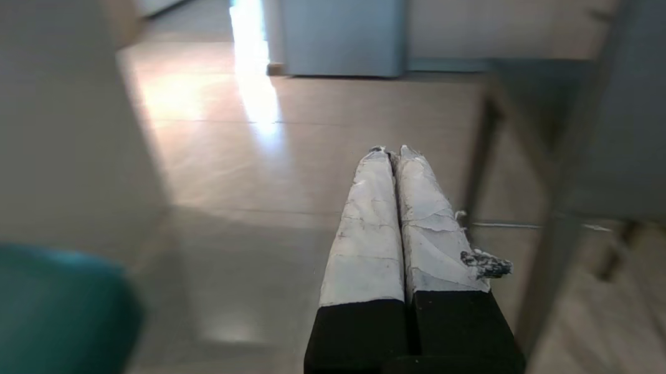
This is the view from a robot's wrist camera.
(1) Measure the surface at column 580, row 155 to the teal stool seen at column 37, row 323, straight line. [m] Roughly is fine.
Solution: The surface at column 580, row 155 and the teal stool seen at column 37, row 323 sit about 0.46 meters from each other.
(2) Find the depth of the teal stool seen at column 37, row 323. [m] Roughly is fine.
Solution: Seen from the camera, the teal stool seen at column 37, row 323 lies at a depth of 0.26 meters.
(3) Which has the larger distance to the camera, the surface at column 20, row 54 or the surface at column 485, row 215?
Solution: Out of the surface at column 20, row 54 and the surface at column 485, row 215, the one further from the camera is the surface at column 485, row 215.
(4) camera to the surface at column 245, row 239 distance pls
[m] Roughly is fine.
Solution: Along the camera's viewing axis, the surface at column 245, row 239 is 1.23 meters out.
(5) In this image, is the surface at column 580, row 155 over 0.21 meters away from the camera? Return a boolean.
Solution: True
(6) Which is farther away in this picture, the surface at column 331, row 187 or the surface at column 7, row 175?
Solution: Depth comparison of the surface at column 331, row 187 and the surface at column 7, row 175: the farther is the surface at column 331, row 187.
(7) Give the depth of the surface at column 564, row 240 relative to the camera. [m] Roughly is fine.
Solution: Measured from the camera, the surface at column 564, row 240 is 0.45 meters away.
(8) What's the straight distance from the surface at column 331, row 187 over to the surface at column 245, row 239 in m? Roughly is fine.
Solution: The vector from the surface at column 331, row 187 to the surface at column 245, row 239 has a length of 0.36 meters.
